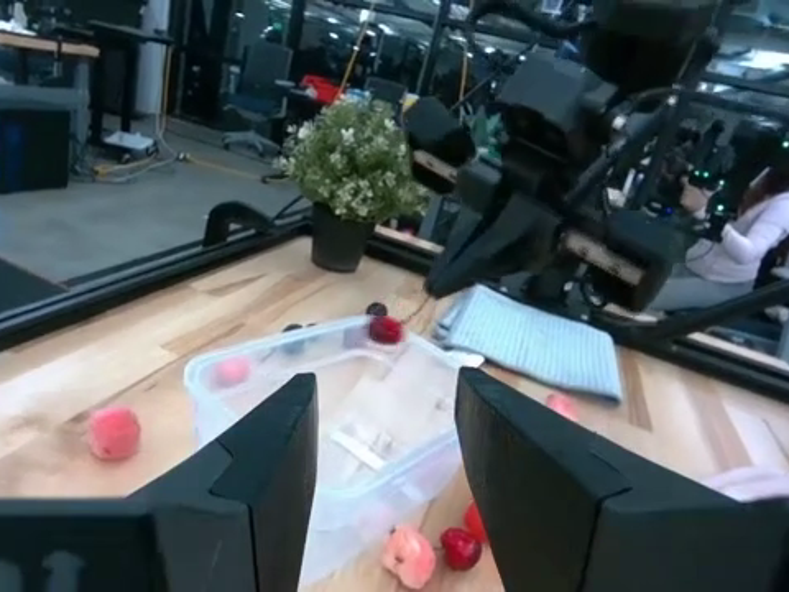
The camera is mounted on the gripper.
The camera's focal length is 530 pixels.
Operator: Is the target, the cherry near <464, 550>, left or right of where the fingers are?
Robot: Right.
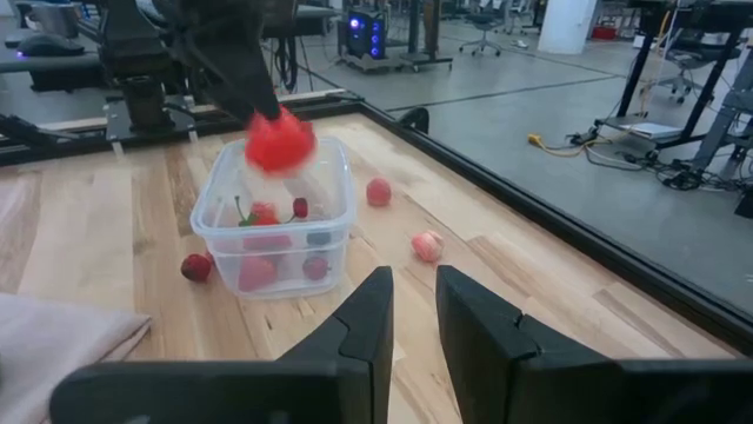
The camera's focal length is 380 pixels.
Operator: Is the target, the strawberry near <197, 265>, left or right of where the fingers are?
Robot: Left.
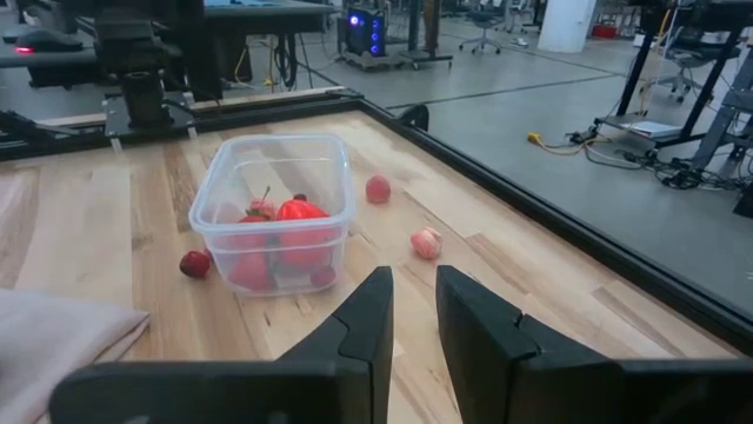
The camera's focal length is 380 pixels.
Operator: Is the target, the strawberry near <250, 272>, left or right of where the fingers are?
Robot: Left.
